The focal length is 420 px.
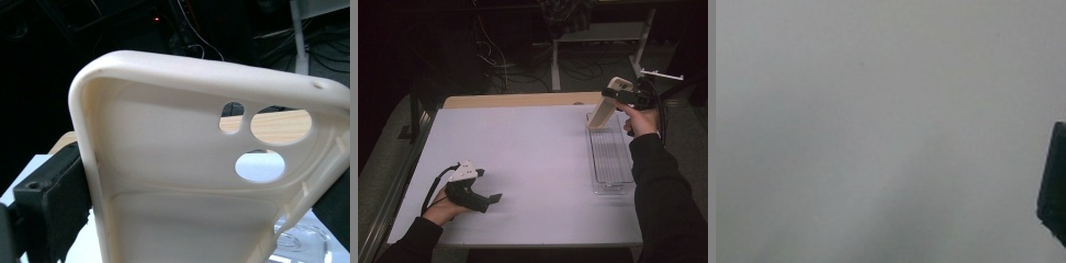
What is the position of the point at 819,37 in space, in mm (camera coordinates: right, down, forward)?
(-34, -45, 197)

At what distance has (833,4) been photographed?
212mm

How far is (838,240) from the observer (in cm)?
14.8

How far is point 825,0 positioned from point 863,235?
123 mm

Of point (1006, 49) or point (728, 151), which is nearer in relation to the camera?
point (728, 151)

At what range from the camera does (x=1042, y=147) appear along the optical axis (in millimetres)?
192

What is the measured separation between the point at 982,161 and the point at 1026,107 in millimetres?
39

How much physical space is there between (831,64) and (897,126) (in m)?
0.042

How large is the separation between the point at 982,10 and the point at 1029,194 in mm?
103

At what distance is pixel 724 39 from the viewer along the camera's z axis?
18.3 cm

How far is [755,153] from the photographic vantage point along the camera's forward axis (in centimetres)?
15.7

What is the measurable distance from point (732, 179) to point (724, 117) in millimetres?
28

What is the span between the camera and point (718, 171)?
14.9cm

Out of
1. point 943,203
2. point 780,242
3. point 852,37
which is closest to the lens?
point 780,242

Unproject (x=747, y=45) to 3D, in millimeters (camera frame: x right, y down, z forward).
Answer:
(-66, -40, 184)

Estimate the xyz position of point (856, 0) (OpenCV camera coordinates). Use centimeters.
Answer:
(-1.8, -6.8, 21.7)

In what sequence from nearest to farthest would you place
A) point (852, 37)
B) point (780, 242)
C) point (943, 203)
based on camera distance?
point (780, 242)
point (943, 203)
point (852, 37)

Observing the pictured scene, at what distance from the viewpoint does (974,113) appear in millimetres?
194

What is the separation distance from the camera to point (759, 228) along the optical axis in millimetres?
142

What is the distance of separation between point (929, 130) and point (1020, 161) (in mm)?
37

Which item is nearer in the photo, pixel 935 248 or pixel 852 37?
pixel 935 248

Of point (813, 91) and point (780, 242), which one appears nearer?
point (780, 242)

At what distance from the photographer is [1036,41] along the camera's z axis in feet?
0.747
